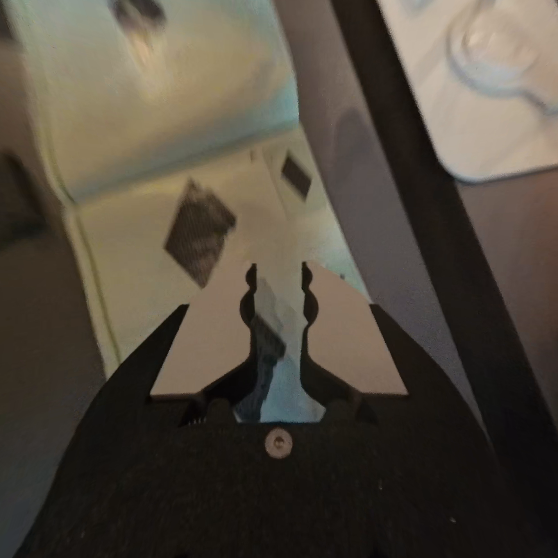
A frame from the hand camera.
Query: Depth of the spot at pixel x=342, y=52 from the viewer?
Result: Approx. 20.4cm.
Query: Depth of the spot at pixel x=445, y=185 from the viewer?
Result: Approx. 18.6cm.
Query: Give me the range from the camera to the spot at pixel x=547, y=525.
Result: Approx. 14.8cm.
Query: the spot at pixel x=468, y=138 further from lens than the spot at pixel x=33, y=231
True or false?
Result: True.
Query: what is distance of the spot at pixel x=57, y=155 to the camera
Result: Approx. 16.0cm.
